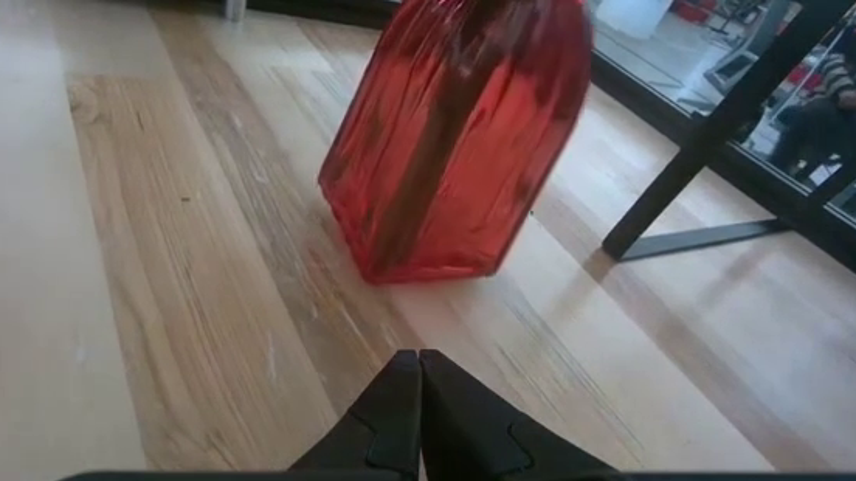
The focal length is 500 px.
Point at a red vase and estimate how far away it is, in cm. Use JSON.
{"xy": [462, 114], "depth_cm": 12.9}
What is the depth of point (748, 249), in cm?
28.3
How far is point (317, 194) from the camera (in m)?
0.185
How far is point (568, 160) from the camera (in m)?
0.288
